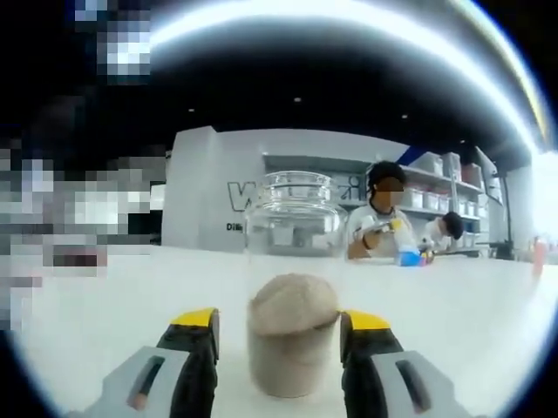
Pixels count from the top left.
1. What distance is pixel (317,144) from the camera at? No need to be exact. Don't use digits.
Two hundred sixty-eight centimetres
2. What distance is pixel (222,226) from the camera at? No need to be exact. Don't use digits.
Two hundred seventy-two centimetres
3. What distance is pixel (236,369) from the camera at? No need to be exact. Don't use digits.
Thirteen centimetres
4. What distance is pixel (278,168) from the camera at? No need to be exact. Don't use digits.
Two hundred sixty centimetres
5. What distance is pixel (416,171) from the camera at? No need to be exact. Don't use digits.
Two hundred one centimetres
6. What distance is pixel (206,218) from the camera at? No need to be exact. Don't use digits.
Two hundred seventy-one centimetres
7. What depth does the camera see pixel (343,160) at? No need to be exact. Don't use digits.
Two hundred fourteen centimetres
